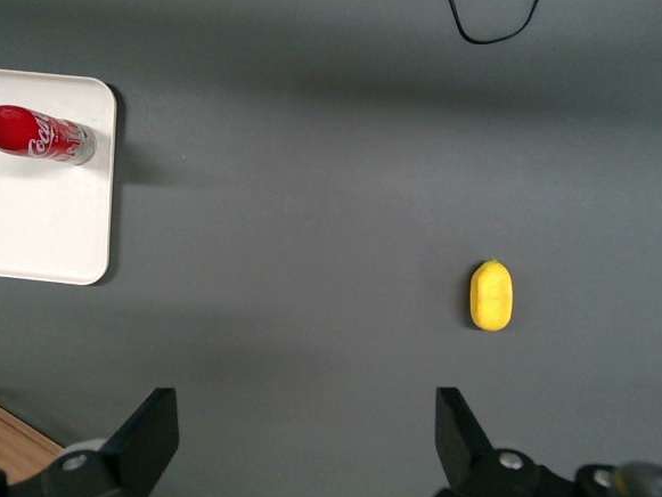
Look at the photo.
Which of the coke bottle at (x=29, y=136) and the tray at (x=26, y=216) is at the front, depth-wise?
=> the coke bottle
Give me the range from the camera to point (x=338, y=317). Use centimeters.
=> 57.8 centimetres
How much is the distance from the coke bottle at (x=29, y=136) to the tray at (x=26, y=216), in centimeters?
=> 16.4 centimetres
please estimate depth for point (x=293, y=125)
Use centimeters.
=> 55.5 centimetres
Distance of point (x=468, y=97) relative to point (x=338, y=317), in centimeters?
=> 32.5 centimetres
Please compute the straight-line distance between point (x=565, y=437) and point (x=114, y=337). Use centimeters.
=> 62.2 centimetres
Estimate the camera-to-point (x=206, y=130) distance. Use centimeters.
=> 55.8 centimetres
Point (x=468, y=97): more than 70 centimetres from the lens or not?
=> nope
